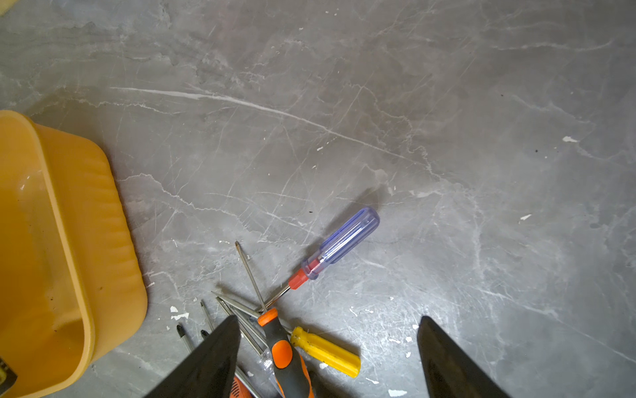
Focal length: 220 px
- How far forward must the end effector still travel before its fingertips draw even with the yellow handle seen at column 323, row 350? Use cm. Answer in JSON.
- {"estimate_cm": 6.2}
